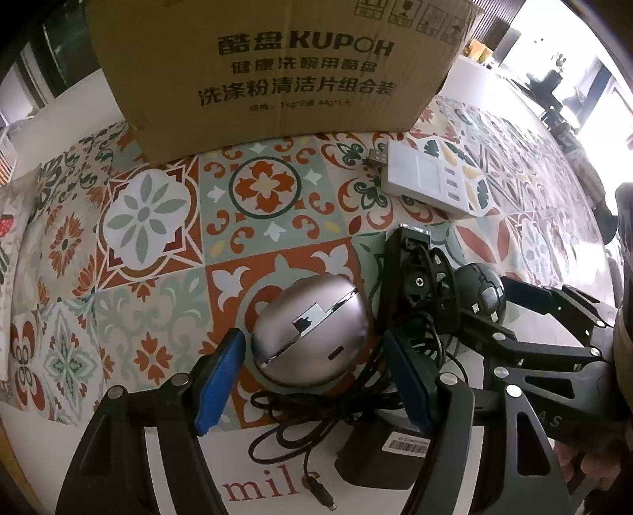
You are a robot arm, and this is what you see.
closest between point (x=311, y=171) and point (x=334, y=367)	point (x=334, y=367)
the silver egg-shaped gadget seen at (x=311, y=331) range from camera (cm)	10.8
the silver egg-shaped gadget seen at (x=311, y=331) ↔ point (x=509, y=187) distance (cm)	28.8
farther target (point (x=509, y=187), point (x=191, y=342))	point (x=509, y=187)
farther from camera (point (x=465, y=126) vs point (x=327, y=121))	point (x=465, y=126)
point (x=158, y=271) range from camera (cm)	13.3
